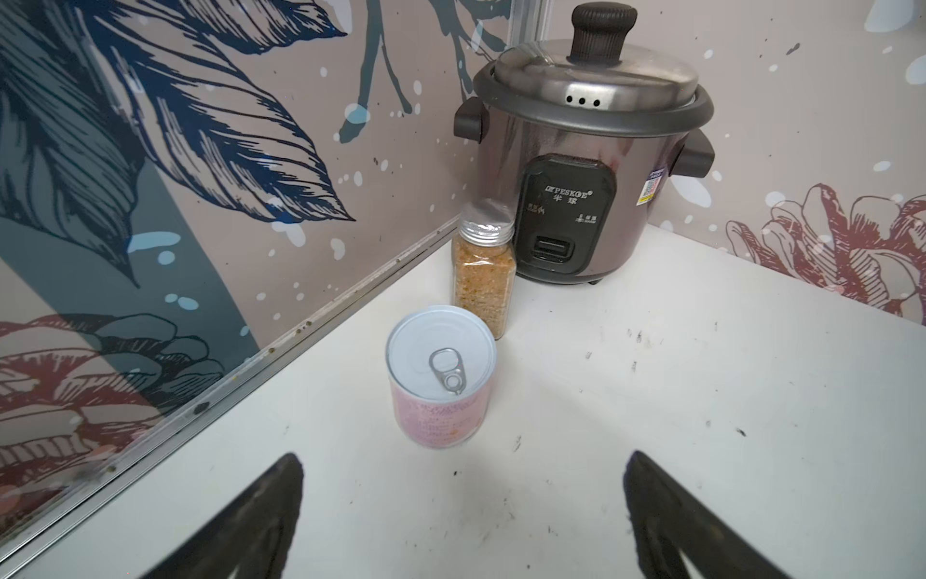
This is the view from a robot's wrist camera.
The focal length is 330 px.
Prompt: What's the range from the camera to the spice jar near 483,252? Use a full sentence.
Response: From the lens, the spice jar near 483,252 is about 24.1 centimeters away.

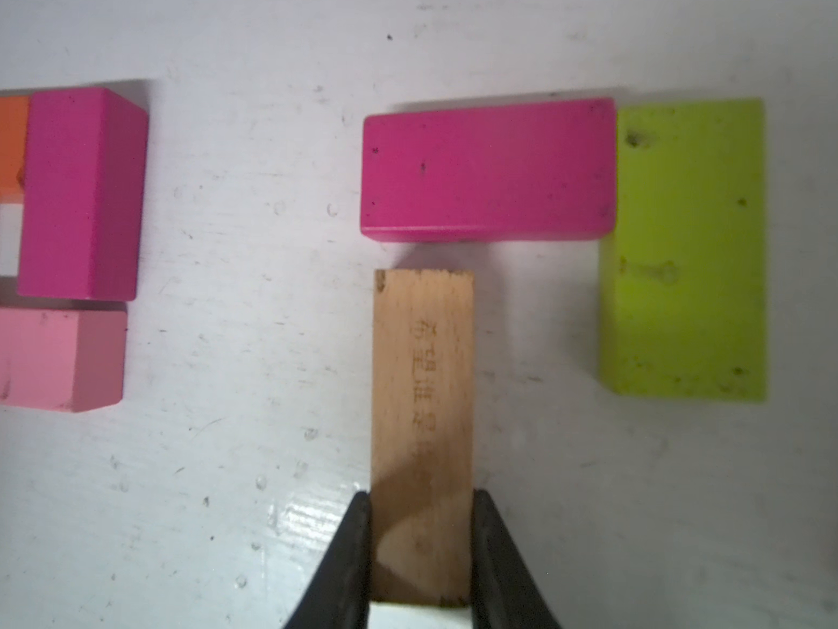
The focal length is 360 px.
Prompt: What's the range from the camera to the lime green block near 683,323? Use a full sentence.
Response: From the lens, the lime green block near 683,323 is about 7.8 centimeters away.

